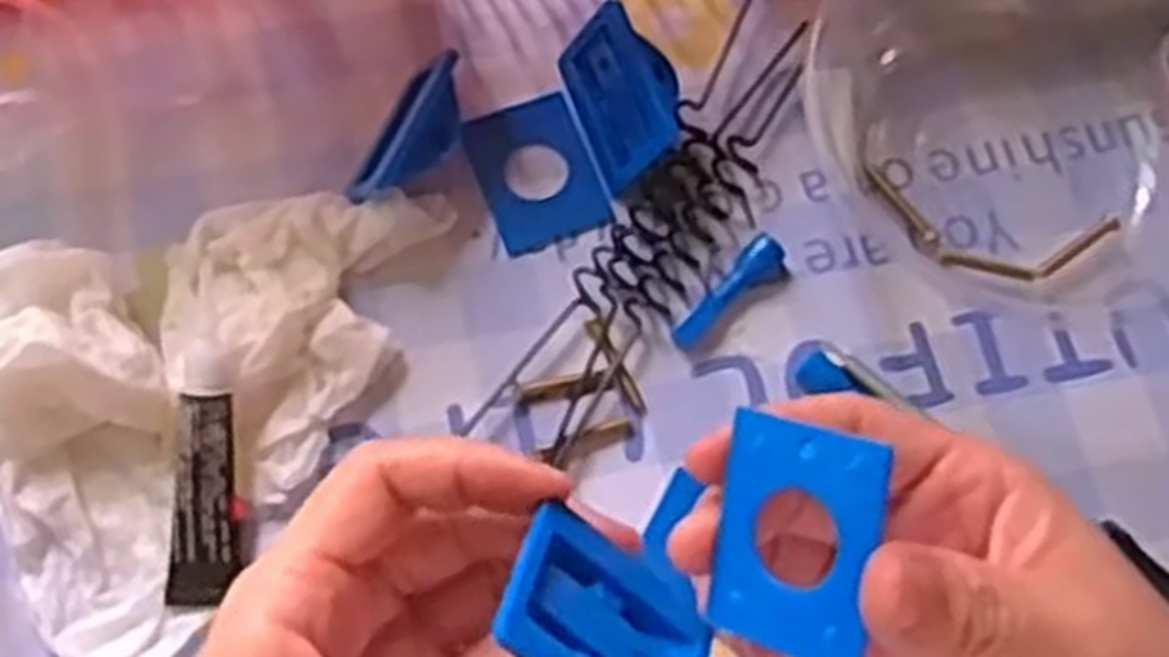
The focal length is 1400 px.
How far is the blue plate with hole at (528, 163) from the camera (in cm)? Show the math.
Endpoints: (509, 106), (564, 242)
Physical size: about 4.1 cm
Size in pixels = sqrt((564 - 509)^2 + (242 - 106)^2) = 147 px
Distance from the camera = focal length * physical size / size in pixels = 1400 * 4.1 / 147 = 39.0 cm
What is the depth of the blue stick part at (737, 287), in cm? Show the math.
Endpoints: (673, 342), (783, 247)
Physical size: about 3.9 cm
Size in pixels = sqrt((783 - 673)^2 + (342 - 247)^2) = 145 px
Distance from the camera = focal length * physical size / size in pixels = 1400 * 3.9 / 145 = 37.7 cm
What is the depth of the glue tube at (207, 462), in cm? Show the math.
Endpoints: (218, 350), (202, 613)
Physical size: about 6.6 cm
Size in pixels = sqrt((218 - 202)^2 + (613 - 350)^2) = 263 px
Distance from the camera = focal length * physical size / size in pixels = 1400 * 6.6 / 263 = 35.1 cm
